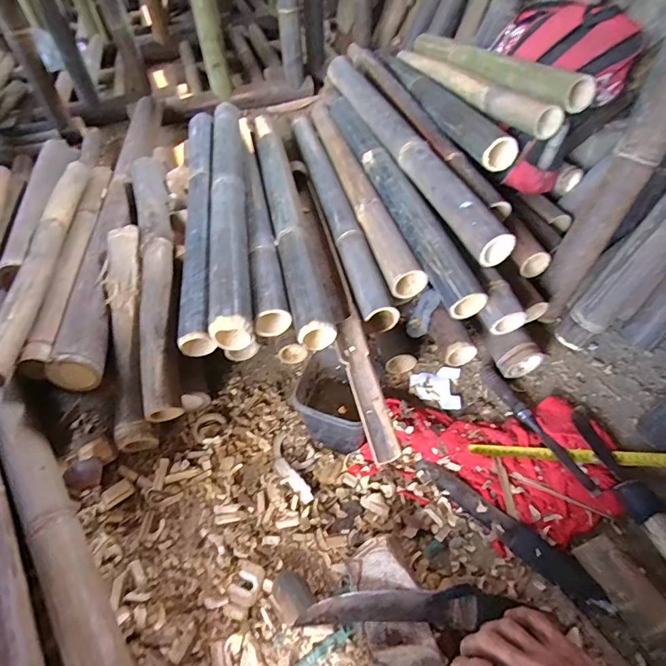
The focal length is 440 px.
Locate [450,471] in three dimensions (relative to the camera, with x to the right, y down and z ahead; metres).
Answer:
(0.172, 0.202, 0.641)

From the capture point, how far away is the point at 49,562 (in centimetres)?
53.6

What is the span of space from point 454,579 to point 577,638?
0.14 m

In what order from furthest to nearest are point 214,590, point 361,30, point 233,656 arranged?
1. point 361,30
2. point 214,590
3. point 233,656

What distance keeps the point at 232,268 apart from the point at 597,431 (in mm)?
599

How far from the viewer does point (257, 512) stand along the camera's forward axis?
61.8 cm

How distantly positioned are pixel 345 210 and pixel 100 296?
46.0 cm

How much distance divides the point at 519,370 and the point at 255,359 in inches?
18.37

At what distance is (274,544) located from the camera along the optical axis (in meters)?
0.60

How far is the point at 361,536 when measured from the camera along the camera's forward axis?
594mm

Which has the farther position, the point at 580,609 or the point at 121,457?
the point at 121,457

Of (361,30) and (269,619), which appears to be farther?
(361,30)

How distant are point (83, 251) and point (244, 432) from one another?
504 millimetres

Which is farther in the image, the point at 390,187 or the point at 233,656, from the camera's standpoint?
the point at 390,187

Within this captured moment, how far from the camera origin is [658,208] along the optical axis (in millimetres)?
612

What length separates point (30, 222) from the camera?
35.29 inches

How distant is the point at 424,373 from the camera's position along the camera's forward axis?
0.77 m

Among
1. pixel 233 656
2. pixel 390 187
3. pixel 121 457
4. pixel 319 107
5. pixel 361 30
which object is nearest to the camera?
pixel 233 656

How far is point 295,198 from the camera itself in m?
0.81

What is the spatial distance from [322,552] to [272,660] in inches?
5.10

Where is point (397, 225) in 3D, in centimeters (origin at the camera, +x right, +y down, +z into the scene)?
(10.9, -18.2, 74.2)

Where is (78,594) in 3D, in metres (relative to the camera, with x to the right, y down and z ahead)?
(-0.301, 0.309, 0.518)

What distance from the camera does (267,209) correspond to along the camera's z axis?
807 millimetres
